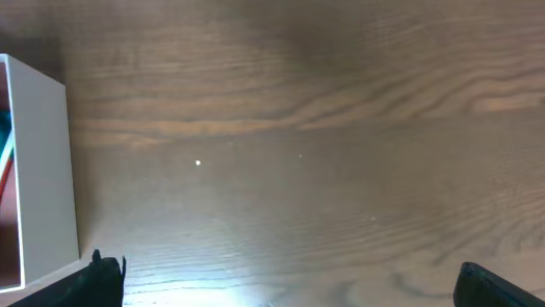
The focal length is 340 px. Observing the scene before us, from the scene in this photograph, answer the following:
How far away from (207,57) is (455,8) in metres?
0.317

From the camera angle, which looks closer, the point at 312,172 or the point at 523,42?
the point at 312,172

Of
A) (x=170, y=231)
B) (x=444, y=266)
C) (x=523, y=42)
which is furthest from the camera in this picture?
(x=523, y=42)

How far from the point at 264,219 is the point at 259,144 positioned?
0.279 feet

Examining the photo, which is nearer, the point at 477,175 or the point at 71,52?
the point at 71,52

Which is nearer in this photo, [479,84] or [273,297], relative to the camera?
[273,297]

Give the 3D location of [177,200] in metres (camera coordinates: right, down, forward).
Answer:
(-0.104, 0.052, 0.374)

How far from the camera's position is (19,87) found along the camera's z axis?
289mm

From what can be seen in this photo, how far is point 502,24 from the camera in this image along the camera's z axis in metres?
0.427

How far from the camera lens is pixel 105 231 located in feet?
1.196

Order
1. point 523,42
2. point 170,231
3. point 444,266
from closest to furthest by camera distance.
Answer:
point 170,231 < point 444,266 < point 523,42

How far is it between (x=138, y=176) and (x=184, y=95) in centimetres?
10.2

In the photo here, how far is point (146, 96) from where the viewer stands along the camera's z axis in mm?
380

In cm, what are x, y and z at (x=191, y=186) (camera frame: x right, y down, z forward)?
(-8.9, 3.7, 37.6)

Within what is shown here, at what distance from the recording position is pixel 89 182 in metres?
0.367

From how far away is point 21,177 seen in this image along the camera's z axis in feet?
0.906

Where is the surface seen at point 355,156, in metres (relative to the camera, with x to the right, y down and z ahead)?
(0.098, 0.004, 0.395)

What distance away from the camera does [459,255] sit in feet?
1.301

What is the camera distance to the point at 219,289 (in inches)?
14.56

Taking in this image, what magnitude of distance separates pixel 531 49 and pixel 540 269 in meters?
0.284

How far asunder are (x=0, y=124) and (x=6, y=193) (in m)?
0.070

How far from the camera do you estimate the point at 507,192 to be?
40.9cm

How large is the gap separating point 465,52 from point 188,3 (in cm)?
34.3
